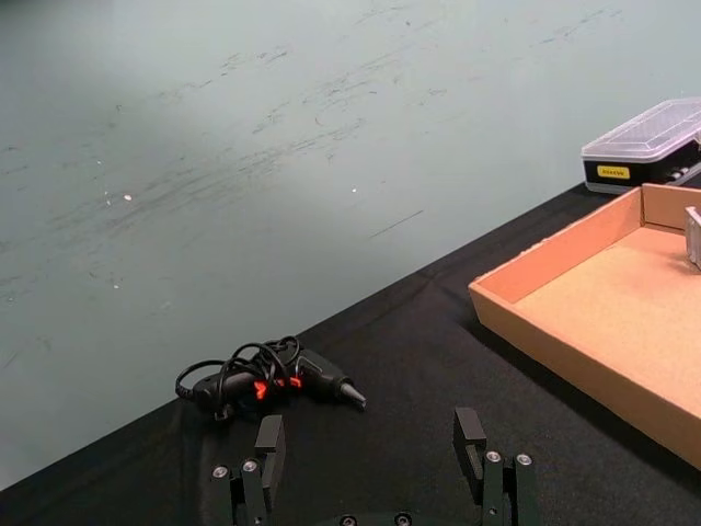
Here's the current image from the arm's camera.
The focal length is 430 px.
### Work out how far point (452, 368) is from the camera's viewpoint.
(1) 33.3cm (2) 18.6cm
(1) 33.3cm

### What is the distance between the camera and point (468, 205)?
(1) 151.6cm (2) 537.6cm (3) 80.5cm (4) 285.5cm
(3) 80.5cm

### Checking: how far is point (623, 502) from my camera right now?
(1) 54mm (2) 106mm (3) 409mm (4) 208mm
(4) 208mm

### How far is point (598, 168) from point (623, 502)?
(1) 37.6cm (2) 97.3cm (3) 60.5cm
(1) 37.6cm

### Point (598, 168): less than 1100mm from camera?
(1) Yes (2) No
(1) Yes

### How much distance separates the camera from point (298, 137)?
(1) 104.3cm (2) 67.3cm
(2) 67.3cm

